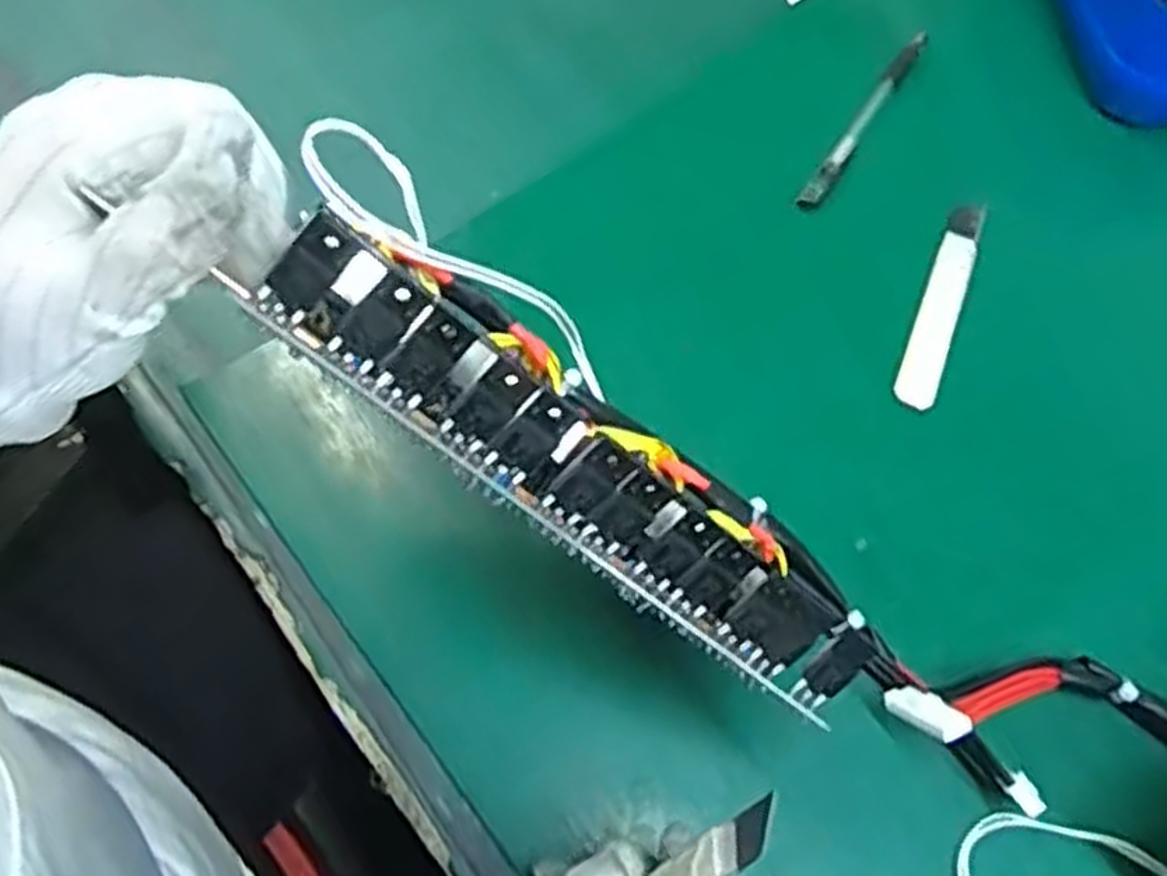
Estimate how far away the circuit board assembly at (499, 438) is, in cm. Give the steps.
Edges: (296, 231), (863, 655)
True size parallel to the image plane ≈ 21.7 cm
Size in the image = √((863 - 296)² + (655 - 231)²) = 708 px
Focal length ≈ 1030 px
Depth = focal length · true size / size in the image = 1030 · 21.7 / 708 = 31.6 cm
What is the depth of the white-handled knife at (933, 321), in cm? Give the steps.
Edges: (975, 205), (910, 408)
True size parallel to the image plane ≈ 11.6 cm
Size in the image = √((975 - 910)² + (408 - 205)²) = 213 px
Depth = focal length · true size / size in the image = 1030 · 11.6 / 213 = 56.1 cm
